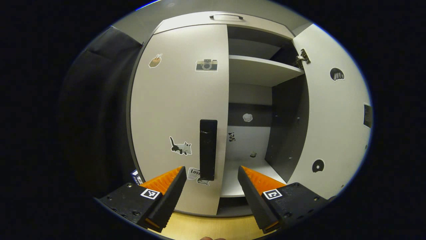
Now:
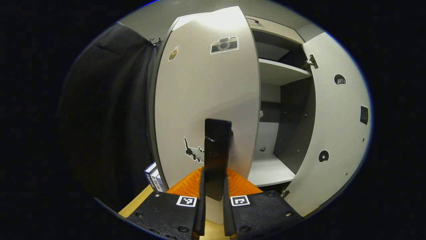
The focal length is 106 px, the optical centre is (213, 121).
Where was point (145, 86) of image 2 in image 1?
hidden
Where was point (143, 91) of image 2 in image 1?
hidden
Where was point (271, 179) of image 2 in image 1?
hidden
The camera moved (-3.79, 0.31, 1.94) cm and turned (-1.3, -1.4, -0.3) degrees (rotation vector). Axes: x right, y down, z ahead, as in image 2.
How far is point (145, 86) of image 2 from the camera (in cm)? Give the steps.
Match in image 1: hidden, so can't triangulate
Depth by eye ~ 51.4 cm
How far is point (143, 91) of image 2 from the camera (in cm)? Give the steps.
Match in image 1: hidden, so can't triangulate
Depth by eye ~ 50.8 cm
